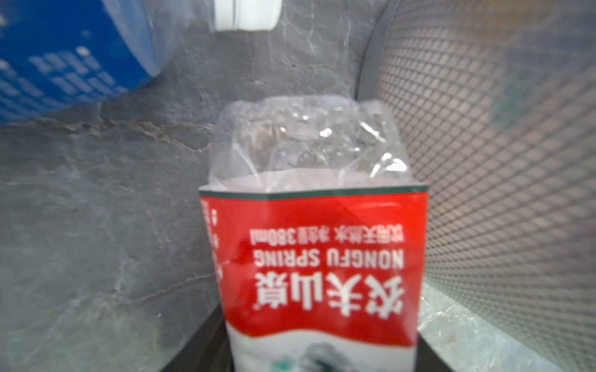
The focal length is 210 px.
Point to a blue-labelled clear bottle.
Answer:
(65, 54)

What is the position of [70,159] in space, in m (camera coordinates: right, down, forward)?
(-0.085, -0.008, 0.077)

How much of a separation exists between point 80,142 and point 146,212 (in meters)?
0.032

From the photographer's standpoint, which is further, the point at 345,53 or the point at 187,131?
the point at 345,53

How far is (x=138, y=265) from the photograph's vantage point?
85 mm

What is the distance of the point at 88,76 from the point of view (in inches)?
2.01

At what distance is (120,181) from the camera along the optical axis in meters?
0.082

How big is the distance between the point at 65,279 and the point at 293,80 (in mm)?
120

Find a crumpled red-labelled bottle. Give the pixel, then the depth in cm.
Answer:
[309, 257], 5.1 cm

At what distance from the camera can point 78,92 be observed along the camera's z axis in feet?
0.176

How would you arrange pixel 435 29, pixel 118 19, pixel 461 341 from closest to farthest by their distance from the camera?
pixel 118 19, pixel 435 29, pixel 461 341

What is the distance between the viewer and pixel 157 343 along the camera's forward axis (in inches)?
3.49

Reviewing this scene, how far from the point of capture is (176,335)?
0.091m

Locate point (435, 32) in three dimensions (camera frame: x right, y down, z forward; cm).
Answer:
(4.8, -5.0, 7.5)

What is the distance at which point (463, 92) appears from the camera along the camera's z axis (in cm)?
6.7

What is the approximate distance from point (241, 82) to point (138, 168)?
5.5 centimetres

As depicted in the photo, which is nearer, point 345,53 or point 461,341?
point 345,53

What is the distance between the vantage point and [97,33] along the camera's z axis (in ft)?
0.151

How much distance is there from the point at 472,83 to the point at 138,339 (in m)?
0.151
